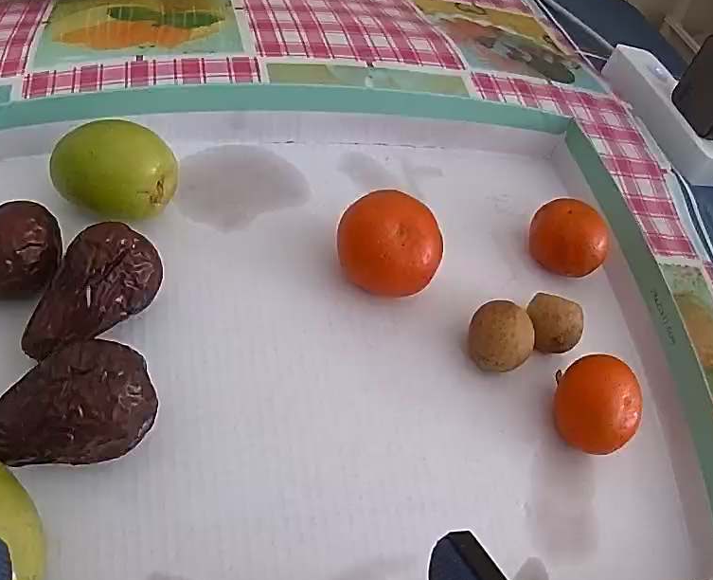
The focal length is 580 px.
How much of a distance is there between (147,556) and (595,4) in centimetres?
60.7

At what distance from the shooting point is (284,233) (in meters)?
0.232

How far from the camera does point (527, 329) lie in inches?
8.23

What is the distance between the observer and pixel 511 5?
43.7 centimetres

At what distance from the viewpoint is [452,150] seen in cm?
29.0

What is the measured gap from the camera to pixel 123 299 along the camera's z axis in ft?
0.578

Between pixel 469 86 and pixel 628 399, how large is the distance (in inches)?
7.99

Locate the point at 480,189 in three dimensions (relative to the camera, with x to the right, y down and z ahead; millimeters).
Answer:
(61, -49, 277)

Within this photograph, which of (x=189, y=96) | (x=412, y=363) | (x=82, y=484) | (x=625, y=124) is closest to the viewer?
(x=82, y=484)

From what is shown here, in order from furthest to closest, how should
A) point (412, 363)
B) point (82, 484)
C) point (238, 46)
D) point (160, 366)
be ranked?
point (238, 46), point (412, 363), point (160, 366), point (82, 484)

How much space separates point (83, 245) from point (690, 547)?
26.3cm

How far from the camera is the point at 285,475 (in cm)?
17.7

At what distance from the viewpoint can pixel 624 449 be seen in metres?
0.216

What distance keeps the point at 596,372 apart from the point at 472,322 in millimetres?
51

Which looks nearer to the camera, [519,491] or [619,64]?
[519,491]

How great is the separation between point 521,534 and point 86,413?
0.488ft

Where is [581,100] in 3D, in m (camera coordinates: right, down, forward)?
(0.152, -0.125, 0.349)

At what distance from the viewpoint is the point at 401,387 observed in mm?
205

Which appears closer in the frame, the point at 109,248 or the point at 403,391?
the point at 109,248

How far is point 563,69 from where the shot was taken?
14.58 inches

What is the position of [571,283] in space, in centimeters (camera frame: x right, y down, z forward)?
(10.1, -0.6, 25.8)

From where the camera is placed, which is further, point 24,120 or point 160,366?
point 24,120

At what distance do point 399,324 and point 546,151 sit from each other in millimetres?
152
